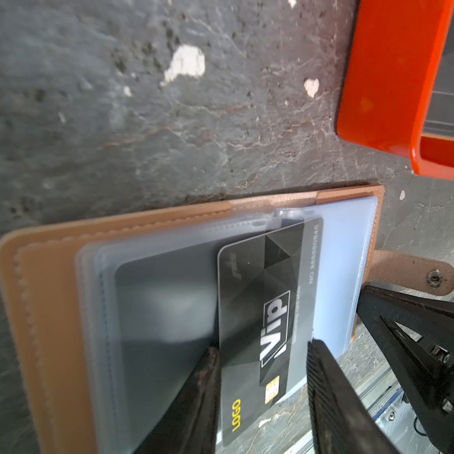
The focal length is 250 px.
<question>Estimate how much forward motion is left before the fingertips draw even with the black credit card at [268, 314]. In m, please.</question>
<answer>0.014 meters</answer>
